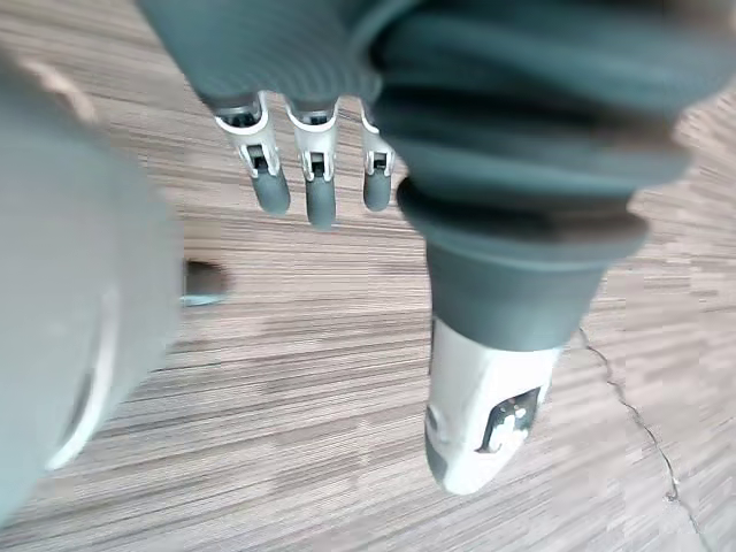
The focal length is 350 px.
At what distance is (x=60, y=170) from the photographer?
0.156 metres

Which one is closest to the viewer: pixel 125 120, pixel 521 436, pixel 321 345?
pixel 521 436

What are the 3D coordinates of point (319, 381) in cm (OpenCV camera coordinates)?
(-10.8, 17.7, 64.4)

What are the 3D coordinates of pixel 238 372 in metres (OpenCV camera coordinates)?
(-0.229, 0.144, 0.578)

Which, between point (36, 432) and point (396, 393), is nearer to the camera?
point (36, 432)

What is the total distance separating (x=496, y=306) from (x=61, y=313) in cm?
18.6

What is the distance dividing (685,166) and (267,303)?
592mm

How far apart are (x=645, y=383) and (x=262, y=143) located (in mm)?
1475

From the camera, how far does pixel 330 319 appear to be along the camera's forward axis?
654 millimetres

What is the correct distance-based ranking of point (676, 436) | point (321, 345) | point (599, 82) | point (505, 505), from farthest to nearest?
point (676, 436) → point (505, 505) → point (321, 345) → point (599, 82)

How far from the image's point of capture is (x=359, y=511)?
2.236ft

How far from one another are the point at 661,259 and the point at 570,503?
876mm

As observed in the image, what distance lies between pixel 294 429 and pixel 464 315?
0.632m

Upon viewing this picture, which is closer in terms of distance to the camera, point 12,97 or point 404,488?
point 12,97

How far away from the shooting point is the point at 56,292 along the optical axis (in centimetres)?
15.2

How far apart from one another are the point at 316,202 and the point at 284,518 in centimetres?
62.9

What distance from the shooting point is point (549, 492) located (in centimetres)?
94.6

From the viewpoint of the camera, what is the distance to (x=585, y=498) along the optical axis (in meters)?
1.029

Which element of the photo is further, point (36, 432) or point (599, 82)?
point (36, 432)

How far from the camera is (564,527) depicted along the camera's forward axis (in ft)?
3.210

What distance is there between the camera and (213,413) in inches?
22.05

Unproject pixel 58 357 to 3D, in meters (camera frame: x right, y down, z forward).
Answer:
(-0.141, 0.032, 0.155)

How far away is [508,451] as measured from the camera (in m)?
0.102
